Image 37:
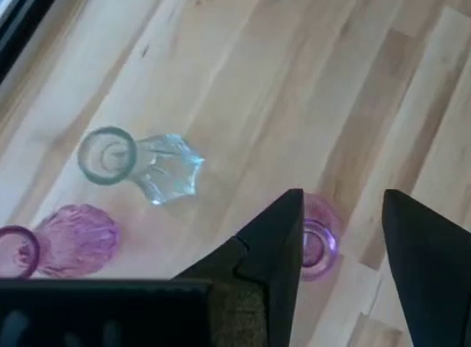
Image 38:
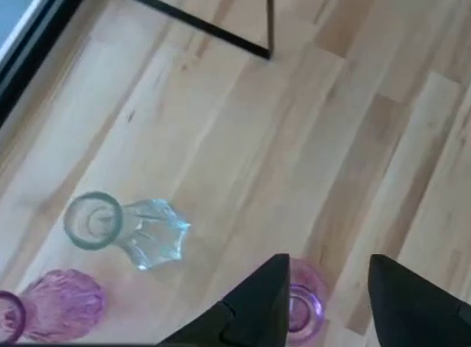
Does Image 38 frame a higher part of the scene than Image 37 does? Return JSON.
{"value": "yes"}
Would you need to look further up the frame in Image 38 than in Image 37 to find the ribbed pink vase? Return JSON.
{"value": "no"}
